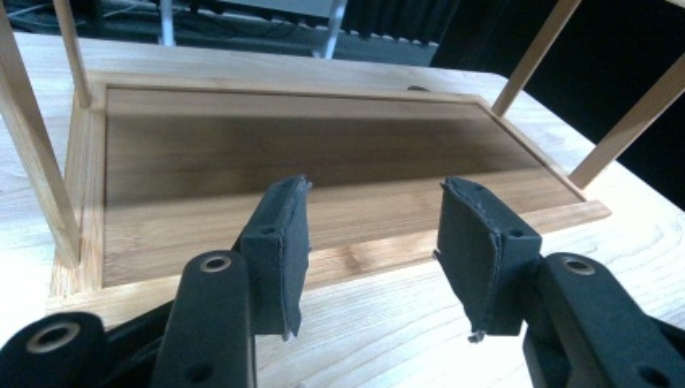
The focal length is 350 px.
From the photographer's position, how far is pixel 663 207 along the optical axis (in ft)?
1.419

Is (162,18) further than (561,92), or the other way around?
(162,18)

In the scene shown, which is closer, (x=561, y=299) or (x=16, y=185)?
(x=561, y=299)

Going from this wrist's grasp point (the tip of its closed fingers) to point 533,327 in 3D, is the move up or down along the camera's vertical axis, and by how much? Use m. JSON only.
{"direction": "down", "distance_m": 0.020}

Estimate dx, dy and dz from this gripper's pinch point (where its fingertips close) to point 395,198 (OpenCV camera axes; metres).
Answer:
(0.033, -0.004, 0.175)

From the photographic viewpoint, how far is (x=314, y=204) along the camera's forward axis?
0.839ft

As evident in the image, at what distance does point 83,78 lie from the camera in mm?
243

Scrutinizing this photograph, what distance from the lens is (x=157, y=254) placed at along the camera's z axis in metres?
0.193

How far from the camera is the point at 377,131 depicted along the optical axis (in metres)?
0.353

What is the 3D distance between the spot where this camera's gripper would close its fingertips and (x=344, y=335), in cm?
11.0

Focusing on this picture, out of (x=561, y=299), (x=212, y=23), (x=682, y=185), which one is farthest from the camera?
(x=212, y=23)

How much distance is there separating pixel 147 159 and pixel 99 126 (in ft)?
0.144

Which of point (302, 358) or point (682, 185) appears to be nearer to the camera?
point (302, 358)

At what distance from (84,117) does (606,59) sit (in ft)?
4.201

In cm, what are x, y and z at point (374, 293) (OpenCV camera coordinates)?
(2.0, 6.2, 22.1)

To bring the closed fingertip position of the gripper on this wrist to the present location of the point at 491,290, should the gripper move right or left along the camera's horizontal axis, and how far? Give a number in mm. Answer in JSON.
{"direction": "right", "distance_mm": 24}

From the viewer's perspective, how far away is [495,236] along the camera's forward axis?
0.075m

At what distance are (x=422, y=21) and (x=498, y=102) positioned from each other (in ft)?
7.061

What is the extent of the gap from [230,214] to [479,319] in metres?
0.180

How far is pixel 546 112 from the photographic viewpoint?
1.819 ft

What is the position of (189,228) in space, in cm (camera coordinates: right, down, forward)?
(-9.2, 2.1, 21.1)

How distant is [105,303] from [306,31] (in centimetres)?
213.3

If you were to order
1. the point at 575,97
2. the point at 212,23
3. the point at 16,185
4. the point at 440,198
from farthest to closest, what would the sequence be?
1. the point at 212,23
2. the point at 575,97
3. the point at 440,198
4. the point at 16,185

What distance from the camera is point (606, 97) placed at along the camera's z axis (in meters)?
1.029

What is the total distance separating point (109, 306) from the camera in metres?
0.164

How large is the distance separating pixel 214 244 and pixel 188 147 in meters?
0.091

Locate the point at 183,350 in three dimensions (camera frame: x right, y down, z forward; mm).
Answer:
(-23, 23, 51)
